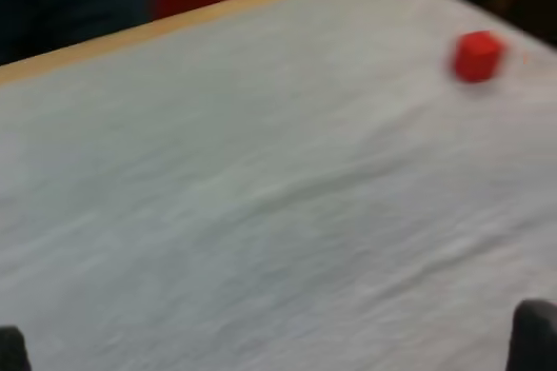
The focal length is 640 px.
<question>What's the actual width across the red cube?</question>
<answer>roughly 4.9 centimeters</answer>
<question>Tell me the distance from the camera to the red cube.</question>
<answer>Depth: 69.3 centimeters.</answer>
